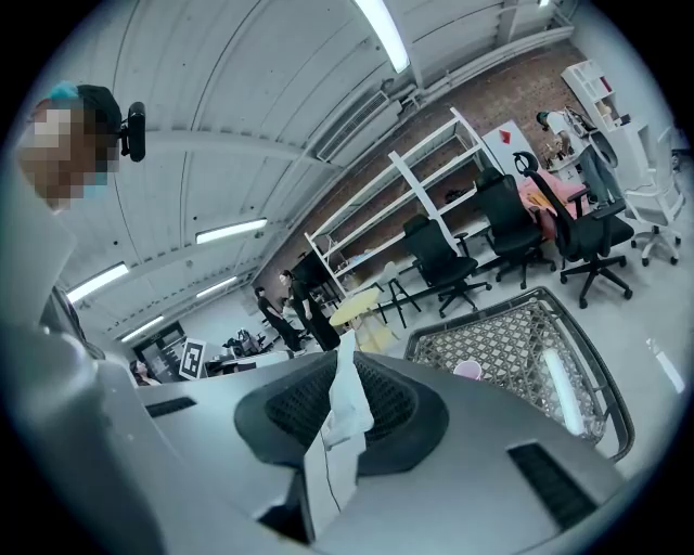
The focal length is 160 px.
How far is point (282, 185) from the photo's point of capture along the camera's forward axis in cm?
234.4

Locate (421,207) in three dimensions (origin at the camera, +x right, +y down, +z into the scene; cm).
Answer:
(120.3, -108.2, 240.2)

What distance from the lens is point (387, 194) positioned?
258.8cm

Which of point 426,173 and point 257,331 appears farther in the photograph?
point 257,331

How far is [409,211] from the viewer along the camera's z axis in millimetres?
2519

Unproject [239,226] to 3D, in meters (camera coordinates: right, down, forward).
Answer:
(-1.602, -0.727, 2.141)

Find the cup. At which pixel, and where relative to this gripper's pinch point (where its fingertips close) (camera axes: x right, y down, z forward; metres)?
[467, 371], offset (0.330, 0.205, 0.234)

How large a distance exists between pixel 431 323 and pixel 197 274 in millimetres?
4922

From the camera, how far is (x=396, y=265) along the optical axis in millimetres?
2745

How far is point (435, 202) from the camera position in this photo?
7.330 ft

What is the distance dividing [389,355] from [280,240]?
3966mm

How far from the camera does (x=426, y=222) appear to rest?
1.848 m

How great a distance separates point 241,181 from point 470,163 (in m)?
3.273

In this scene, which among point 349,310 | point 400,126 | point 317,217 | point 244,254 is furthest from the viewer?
point 244,254

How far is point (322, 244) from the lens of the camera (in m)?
3.576

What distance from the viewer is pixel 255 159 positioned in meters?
1.707

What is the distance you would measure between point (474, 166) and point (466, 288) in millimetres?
1789

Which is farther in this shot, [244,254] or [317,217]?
[244,254]
